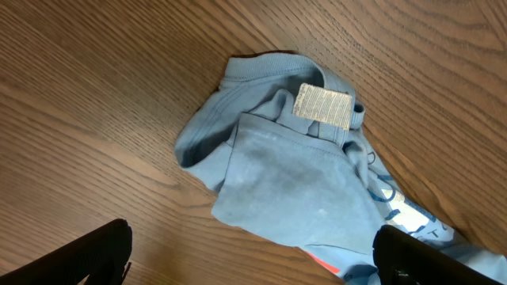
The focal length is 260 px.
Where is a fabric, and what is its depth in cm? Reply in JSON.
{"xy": [295, 172], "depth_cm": 22.2}
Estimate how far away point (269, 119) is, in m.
0.216
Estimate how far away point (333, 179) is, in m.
0.225
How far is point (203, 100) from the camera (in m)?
0.221
